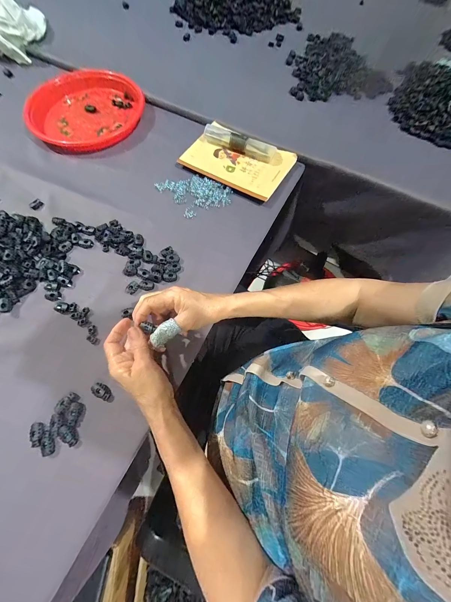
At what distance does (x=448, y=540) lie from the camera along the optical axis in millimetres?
123

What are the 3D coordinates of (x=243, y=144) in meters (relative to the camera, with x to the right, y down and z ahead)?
(0.037, -0.323, 0.487)

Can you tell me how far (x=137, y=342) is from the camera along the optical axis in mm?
304

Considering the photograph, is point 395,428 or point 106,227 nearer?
point 395,428

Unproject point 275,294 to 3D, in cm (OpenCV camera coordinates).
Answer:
(7.5, -0.9, 35.5)

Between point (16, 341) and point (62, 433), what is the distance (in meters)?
0.162

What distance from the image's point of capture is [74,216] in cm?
46.3

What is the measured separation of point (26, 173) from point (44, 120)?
0.147m

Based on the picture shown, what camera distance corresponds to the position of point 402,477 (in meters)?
0.158

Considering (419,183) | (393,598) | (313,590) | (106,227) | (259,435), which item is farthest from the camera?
(419,183)

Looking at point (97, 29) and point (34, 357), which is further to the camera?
point (97, 29)

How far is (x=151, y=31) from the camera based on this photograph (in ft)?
3.026

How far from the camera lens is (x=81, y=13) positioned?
96.9 cm

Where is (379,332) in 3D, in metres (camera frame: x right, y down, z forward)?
(0.160, 0.033, 0.246)

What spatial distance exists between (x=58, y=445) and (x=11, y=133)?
0.672 m

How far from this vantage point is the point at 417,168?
55.6 cm

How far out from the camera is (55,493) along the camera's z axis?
0.969 ft

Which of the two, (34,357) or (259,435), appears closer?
(259,435)

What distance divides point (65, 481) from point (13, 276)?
0.318 metres

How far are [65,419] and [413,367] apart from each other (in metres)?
0.409

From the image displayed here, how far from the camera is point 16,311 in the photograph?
38.0cm

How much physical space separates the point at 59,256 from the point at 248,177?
0.383 m

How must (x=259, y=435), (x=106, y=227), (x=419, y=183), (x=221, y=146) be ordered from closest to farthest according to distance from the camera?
(x=259, y=435) → (x=106, y=227) → (x=221, y=146) → (x=419, y=183)
